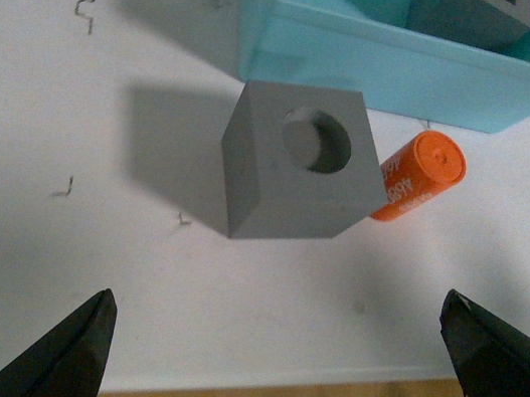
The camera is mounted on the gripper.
For the fingers to line up with the blue box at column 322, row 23, the hand should shift 56 mm right.
For the fingers to line up with the cube at column 302, row 173, the hand should shift 35 mm right.
For the fingers to line up with the orange cylinder, the hand should shift 133 mm right.
By my estimate, the blue box is 292 mm from the camera.
Moving straight along its axis, the tool tip reaches the level of the orange cylinder after 188 mm.
